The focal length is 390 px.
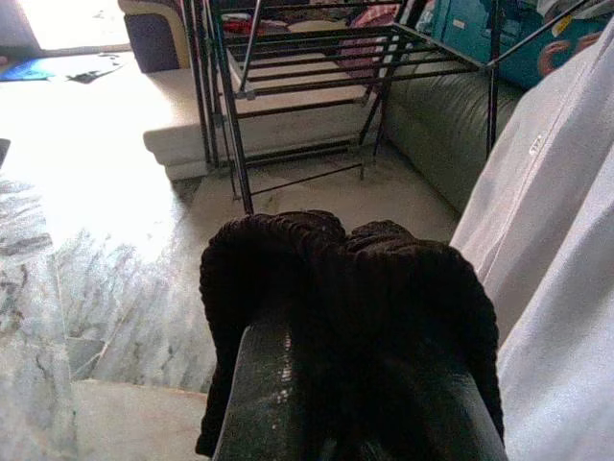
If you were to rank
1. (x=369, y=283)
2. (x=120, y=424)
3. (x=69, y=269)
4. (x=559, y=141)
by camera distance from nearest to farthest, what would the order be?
(x=369, y=283)
(x=559, y=141)
(x=120, y=424)
(x=69, y=269)

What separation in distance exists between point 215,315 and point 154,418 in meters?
0.772

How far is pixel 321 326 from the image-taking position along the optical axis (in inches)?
2.48

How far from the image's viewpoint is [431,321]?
6.9 centimetres

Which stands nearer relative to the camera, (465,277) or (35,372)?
(465,277)

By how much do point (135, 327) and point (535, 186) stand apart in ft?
2.815

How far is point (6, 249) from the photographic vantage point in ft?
3.398

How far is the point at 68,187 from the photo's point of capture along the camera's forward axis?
4.070 feet

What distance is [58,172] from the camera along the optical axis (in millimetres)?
1302

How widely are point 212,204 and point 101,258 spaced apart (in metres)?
0.341

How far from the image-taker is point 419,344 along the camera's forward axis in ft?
0.207

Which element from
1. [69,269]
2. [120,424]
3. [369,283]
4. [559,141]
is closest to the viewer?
[369,283]

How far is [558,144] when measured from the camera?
0.218 meters

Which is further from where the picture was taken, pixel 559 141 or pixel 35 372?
pixel 35 372

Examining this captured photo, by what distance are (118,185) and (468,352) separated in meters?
1.349

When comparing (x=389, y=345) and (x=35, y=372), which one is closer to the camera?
(x=389, y=345)

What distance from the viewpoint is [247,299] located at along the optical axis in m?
0.078

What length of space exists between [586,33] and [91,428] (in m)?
1.188

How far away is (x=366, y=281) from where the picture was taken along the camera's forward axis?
6.1cm

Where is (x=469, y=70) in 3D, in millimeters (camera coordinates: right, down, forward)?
(332, -332, 803)

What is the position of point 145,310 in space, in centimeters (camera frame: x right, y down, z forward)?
(-37.9, 18.4, 89.8)

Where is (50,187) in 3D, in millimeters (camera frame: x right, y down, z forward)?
(-828, -138, 1239)

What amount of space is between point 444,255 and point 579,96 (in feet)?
0.677
